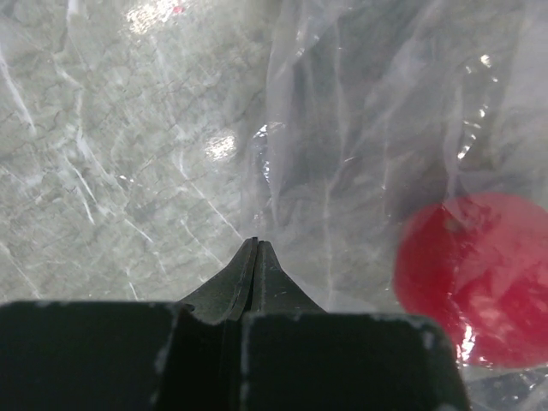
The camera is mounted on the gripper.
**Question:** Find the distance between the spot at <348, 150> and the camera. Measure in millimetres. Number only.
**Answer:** 159

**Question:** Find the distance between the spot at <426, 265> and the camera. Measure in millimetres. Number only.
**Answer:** 159

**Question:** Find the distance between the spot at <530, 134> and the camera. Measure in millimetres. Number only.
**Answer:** 151

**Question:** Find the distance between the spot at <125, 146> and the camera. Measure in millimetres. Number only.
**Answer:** 162

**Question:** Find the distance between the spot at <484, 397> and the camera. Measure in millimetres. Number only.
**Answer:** 278

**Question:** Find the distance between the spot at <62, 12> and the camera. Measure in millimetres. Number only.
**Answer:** 130

